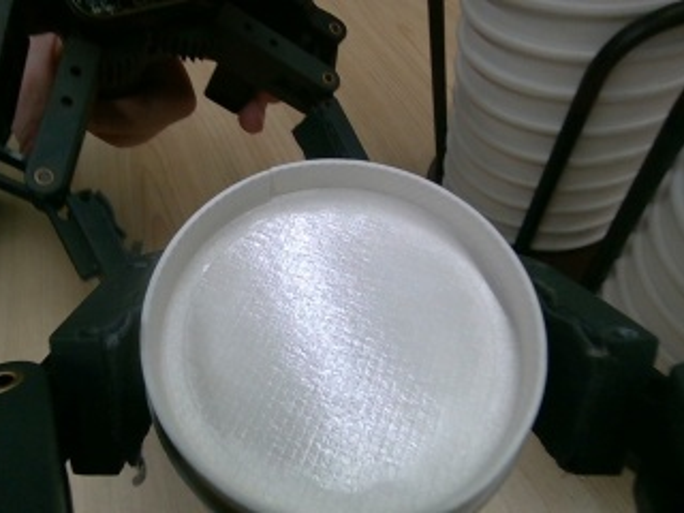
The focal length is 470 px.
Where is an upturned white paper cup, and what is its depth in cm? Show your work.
Location: (340, 343)
Edge pixels: (142, 336), (546, 336)
Size in pixels = 546 - 142 = 404 px
Physical size: about 6.6 cm
Depth = focal length * physical size / size in pixels = 470 * 6.6 / 404 = 7.7 cm
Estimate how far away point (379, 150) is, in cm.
29.1
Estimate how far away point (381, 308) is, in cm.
8.3
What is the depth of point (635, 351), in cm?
6.6
